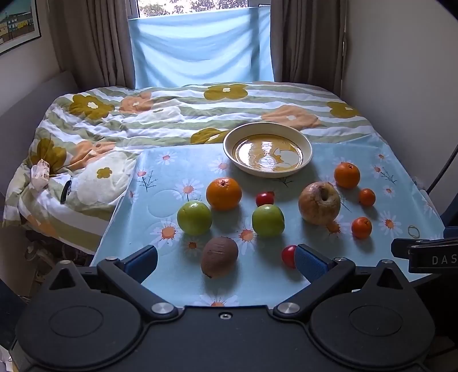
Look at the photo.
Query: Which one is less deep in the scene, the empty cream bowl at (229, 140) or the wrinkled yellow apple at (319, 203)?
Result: That's the wrinkled yellow apple.
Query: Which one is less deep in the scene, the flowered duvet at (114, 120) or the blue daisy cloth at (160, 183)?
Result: That's the blue daisy cloth.
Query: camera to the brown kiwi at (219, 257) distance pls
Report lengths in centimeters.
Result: I'd say 28.7 centimeters.
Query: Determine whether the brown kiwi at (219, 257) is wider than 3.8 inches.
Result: No.
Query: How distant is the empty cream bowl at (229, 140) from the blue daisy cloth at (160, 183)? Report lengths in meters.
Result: I'd say 0.186 meters.
